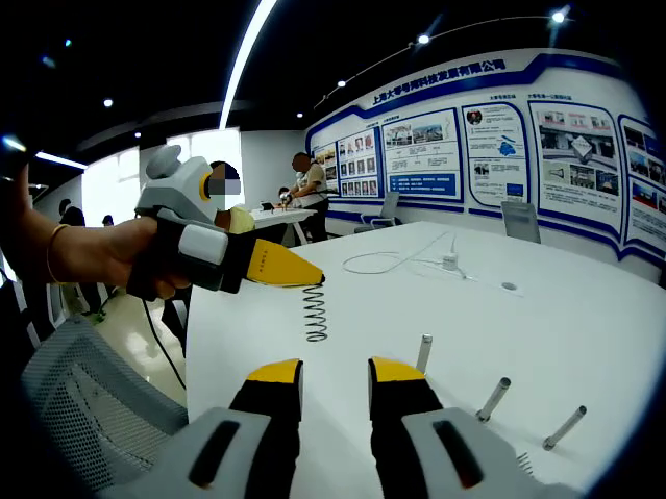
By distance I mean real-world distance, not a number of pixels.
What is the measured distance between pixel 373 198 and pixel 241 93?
2.874 meters

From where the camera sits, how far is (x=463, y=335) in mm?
261

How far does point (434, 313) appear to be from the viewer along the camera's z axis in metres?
0.334

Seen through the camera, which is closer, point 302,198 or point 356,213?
point 302,198

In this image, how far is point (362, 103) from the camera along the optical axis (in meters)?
2.841

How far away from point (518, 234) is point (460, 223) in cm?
108.7

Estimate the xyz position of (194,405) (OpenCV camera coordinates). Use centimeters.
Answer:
(-16.1, 17.7, 16.5)

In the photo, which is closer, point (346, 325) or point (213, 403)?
point (213, 403)

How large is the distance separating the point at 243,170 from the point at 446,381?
4683 mm

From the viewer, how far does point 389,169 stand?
9.136 ft

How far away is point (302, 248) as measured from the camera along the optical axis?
813mm

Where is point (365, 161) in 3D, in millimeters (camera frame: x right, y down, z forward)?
(489, -1345, 3150)

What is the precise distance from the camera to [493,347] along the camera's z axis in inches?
8.67

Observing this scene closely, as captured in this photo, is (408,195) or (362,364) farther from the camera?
(408,195)

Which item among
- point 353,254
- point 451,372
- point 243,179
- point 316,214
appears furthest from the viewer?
point 243,179

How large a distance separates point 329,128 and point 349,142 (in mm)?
702

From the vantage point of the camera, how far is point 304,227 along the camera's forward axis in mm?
2390

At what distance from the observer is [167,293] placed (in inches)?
5.88

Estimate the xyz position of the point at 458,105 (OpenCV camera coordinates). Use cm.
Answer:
(130.1, -153.2, 166.1)

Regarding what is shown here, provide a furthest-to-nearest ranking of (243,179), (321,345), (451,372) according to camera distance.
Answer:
1. (243,179)
2. (321,345)
3. (451,372)

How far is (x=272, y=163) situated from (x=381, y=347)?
4.738 metres

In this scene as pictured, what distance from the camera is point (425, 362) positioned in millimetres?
201

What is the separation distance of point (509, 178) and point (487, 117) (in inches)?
25.41
